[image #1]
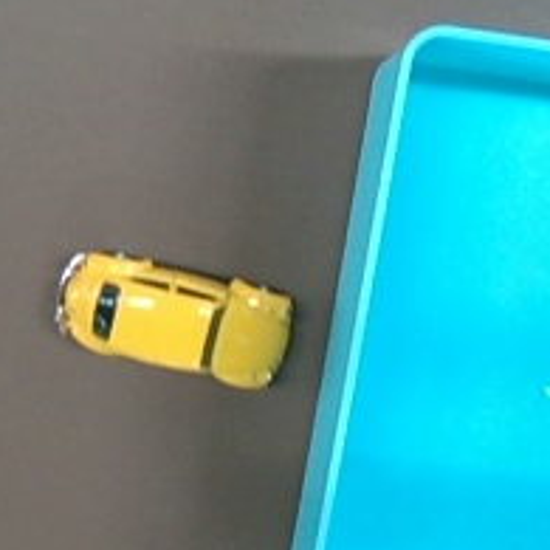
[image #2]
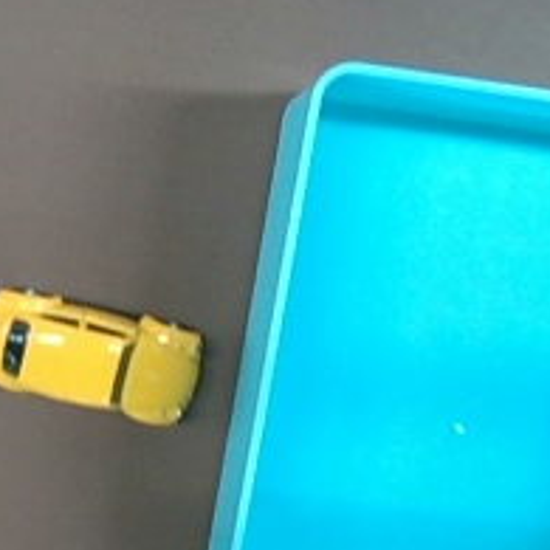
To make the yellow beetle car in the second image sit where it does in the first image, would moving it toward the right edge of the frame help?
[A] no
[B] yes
[B]
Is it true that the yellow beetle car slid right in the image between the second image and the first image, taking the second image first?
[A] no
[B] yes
[B]
